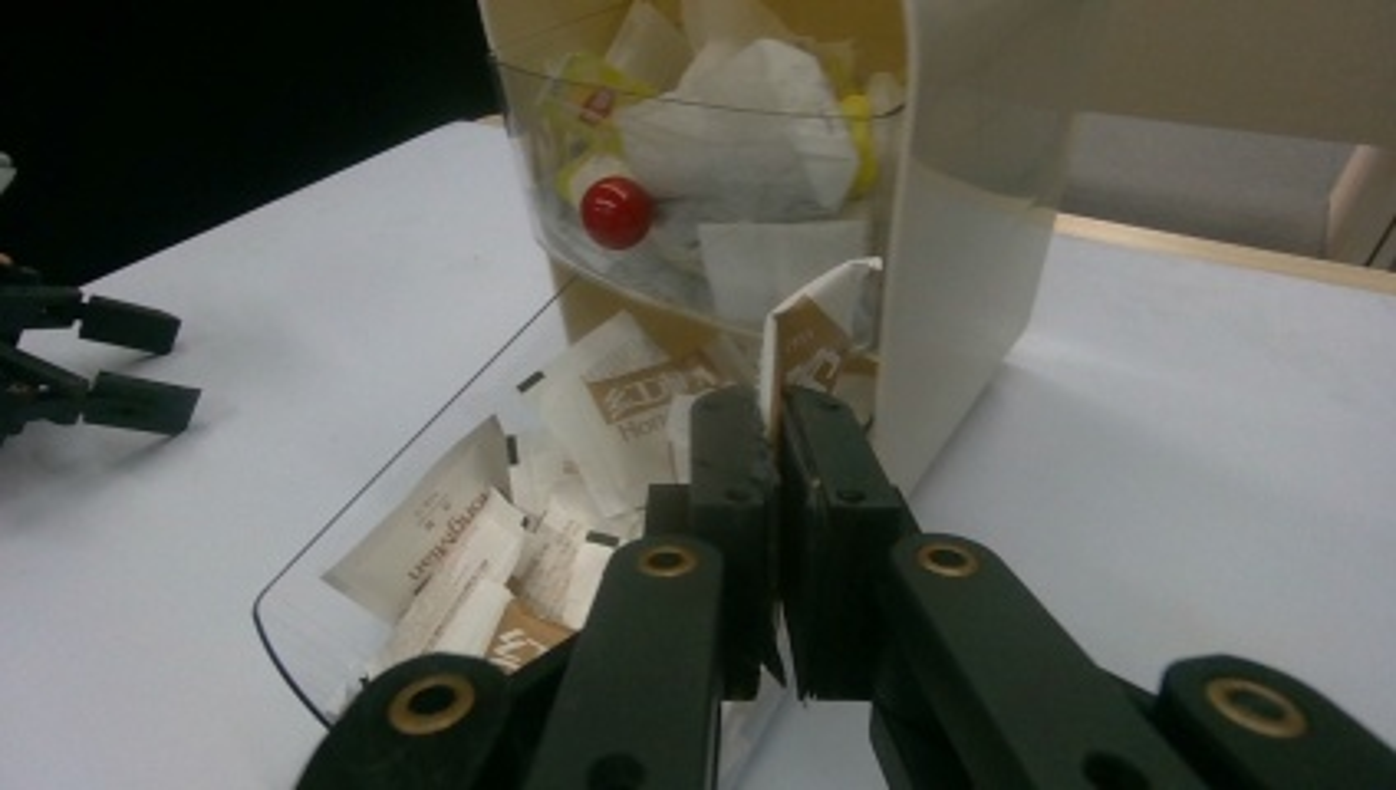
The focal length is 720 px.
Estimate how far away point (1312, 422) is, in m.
0.29
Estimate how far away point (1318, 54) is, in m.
1.07
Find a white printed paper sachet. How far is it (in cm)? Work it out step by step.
Position in the image: (380, 574)
Endpoints: (358, 601), (504, 450)
Span in pixels = √((504 − 358)² + (601 − 450)²) = 210 px
Physical span ≈ 6.1 cm
Distance = focal length × physical span / span in pixels = 720 × 6.1 / 210 = 20.9 cm
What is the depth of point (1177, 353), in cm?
32.4
